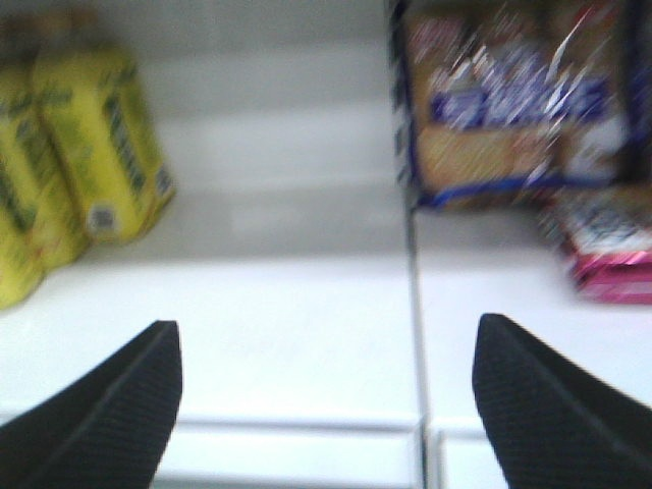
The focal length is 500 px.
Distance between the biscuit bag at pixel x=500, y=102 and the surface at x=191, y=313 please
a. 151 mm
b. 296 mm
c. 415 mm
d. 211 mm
b. 296 mm
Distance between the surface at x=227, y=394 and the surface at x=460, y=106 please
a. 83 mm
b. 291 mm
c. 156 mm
b. 291 mm
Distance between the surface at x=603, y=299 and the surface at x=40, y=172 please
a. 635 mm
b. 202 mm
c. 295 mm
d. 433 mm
d. 433 mm
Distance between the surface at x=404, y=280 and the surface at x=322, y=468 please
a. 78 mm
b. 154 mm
b. 154 mm
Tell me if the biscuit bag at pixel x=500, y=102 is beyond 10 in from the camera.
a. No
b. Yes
b. Yes
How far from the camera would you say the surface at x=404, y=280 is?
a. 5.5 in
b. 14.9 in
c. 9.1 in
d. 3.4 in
b. 14.9 in
